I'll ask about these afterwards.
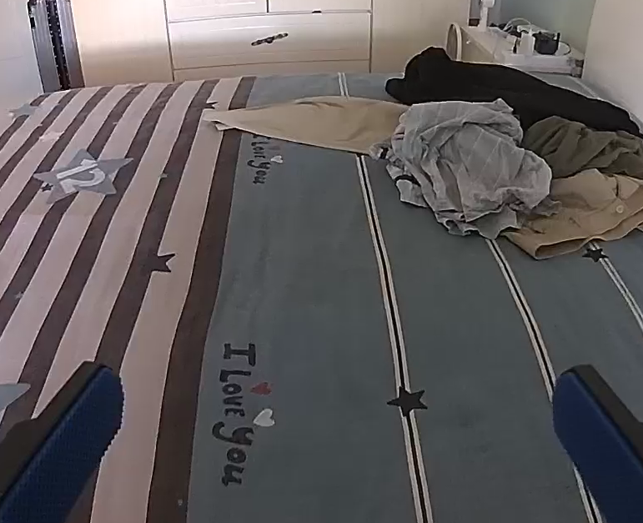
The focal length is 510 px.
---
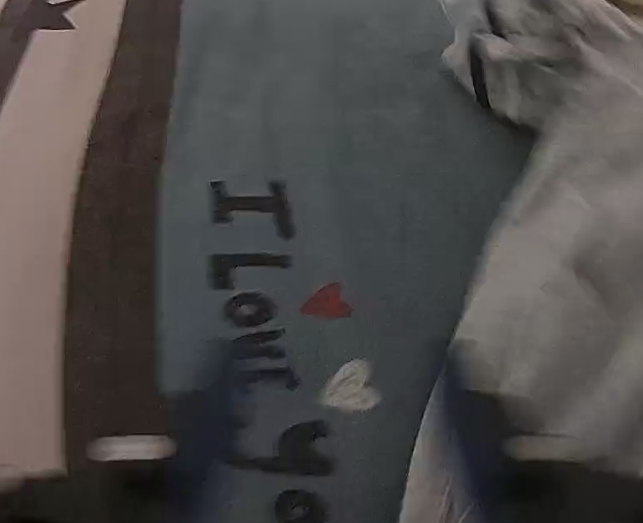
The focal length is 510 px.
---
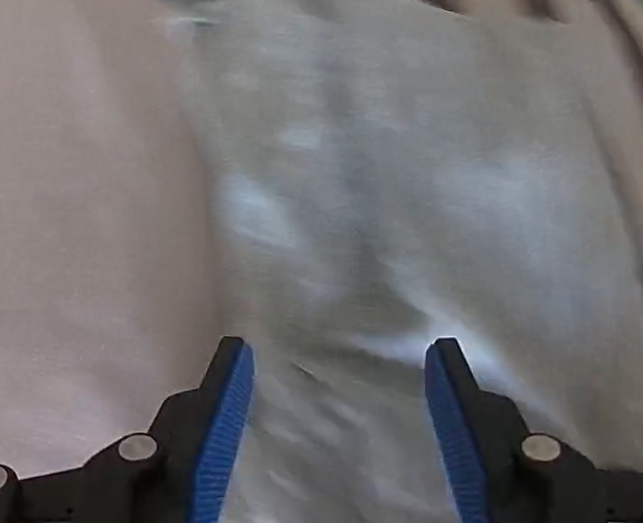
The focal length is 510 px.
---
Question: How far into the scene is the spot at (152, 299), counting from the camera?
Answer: 15.2 centimetres

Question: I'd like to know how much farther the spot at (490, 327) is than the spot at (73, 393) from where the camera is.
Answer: 3.4 centimetres

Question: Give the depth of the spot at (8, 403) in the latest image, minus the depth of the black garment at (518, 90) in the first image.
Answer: -84.6 centimetres

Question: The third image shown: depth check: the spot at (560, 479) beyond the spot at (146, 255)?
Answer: Nope

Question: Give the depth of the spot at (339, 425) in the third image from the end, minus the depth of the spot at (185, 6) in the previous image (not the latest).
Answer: 21.6 centimetres

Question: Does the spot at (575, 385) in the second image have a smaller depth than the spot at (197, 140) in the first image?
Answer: Yep

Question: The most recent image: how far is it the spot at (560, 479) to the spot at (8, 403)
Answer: 14.2 centimetres

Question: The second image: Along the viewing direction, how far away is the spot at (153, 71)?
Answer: 28.3 centimetres

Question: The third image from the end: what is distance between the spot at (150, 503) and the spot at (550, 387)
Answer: 46.9 centimetres

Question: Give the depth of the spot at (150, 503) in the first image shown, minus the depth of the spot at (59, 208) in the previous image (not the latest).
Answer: 24.3 centimetres

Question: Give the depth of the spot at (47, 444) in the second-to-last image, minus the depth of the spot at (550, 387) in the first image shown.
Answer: -39.5 centimetres

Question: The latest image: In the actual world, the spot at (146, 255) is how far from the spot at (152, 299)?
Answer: 1.4 centimetres

